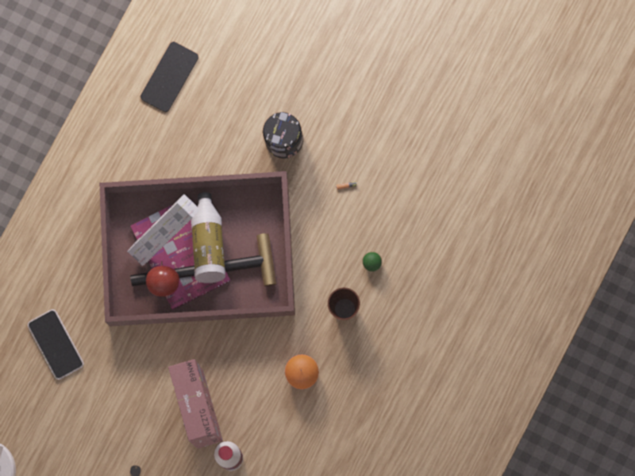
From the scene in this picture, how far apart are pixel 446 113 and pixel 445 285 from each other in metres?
0.376

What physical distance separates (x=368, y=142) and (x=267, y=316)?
43.8 centimetres

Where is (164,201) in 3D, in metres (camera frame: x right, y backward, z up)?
(-0.330, -5.125, 0.080)

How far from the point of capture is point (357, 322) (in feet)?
16.627

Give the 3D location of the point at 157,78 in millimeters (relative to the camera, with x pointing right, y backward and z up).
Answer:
(-348, -5165, 348)

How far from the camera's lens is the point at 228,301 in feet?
16.677

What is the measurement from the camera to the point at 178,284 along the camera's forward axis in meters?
5.040

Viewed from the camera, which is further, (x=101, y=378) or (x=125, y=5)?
(x=125, y=5)

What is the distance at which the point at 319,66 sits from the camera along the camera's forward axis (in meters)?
5.164

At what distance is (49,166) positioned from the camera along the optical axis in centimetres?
515.0

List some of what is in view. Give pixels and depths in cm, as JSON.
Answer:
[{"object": "ball", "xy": [371, 261], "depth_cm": 504.5}]

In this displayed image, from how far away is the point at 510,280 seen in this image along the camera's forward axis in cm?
507.0

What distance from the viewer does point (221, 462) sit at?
4909mm

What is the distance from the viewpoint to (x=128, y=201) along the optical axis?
16.823 feet

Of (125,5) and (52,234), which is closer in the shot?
(52,234)

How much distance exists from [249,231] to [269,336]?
0.763 ft

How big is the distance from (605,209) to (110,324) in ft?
3.565
